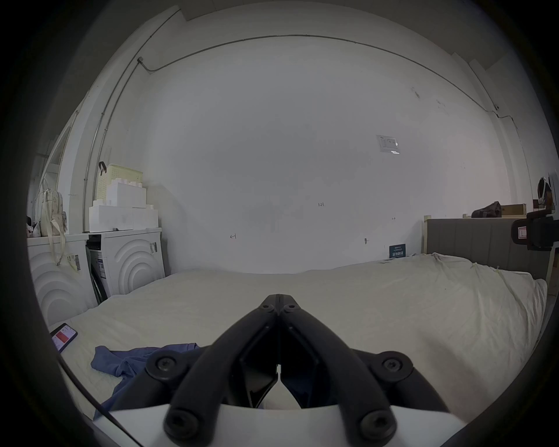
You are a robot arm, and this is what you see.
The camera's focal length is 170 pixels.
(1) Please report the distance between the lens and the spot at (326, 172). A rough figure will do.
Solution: 114 cm
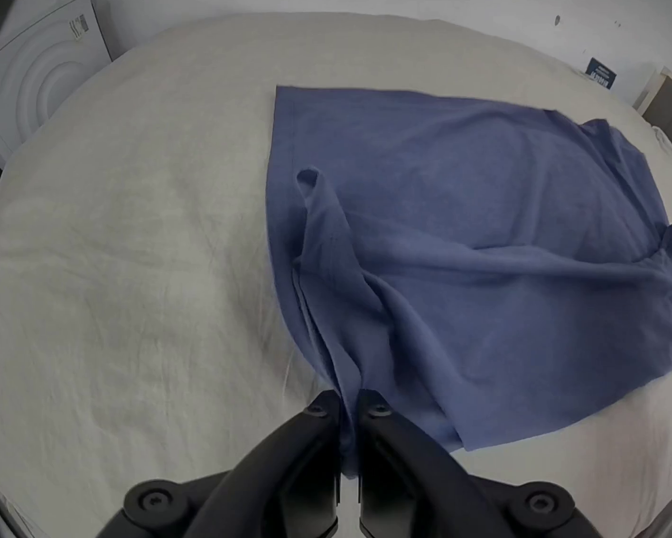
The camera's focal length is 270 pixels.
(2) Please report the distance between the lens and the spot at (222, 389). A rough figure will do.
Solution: 13 cm
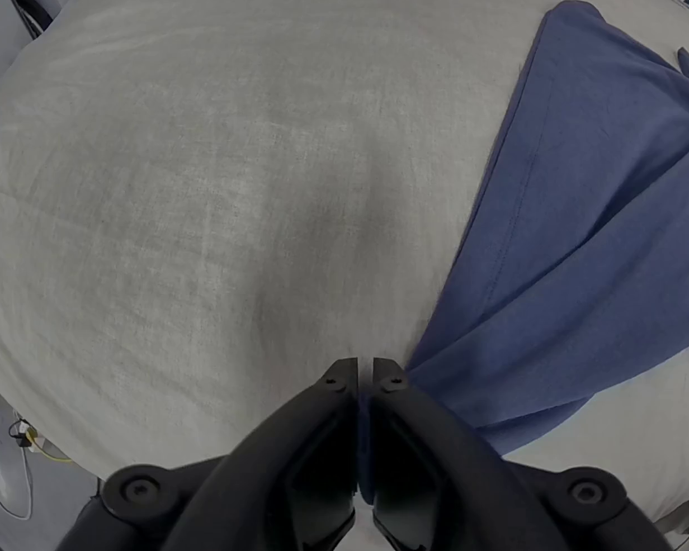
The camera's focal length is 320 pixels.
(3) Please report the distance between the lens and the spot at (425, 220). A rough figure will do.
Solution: 14 cm
